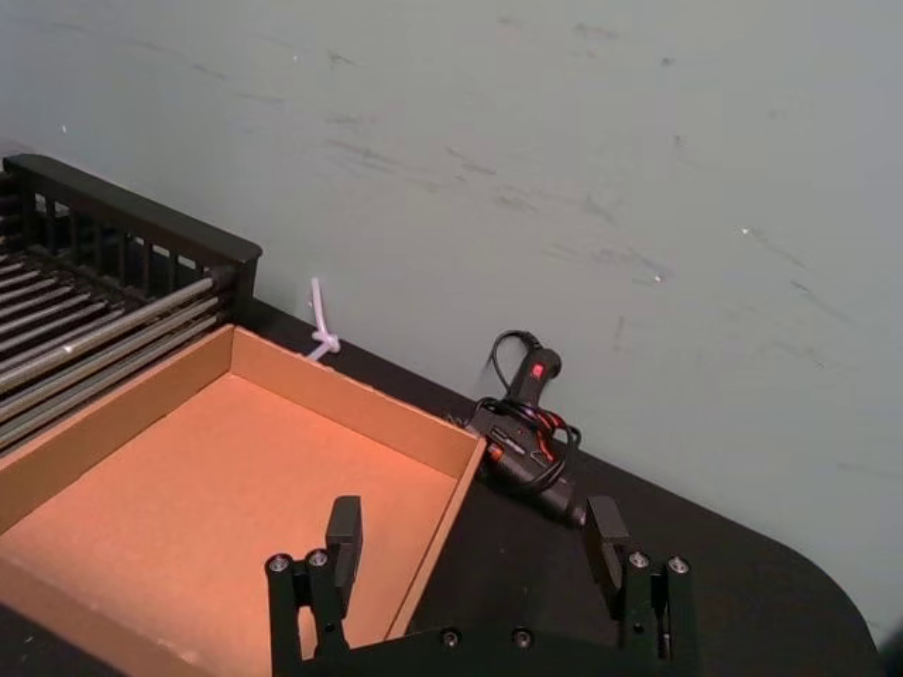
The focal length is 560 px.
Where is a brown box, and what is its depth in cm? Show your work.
Position in the image: (146, 511)
Endpoints: (42, 436), (415, 606)
Size in pixels = √((415 − 42)² + (606 − 436)²) = 410 px
Physical size ≈ 20.0 cm
Depth = focal length × physical size ÷ size in pixels = 560 × 20.0 ÷ 410 = 27.3 cm
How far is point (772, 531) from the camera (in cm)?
44.3
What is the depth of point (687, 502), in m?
0.438
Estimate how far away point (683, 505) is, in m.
0.433
